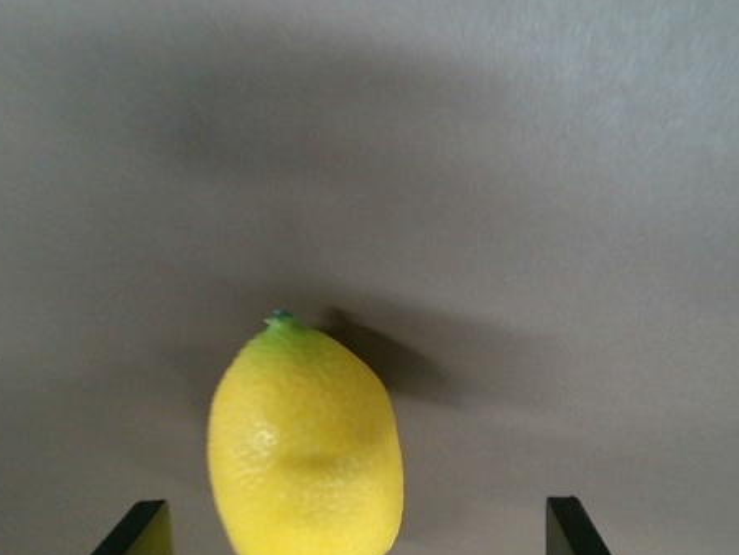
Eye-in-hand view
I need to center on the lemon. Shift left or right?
left
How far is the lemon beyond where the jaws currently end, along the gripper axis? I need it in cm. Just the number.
1.4
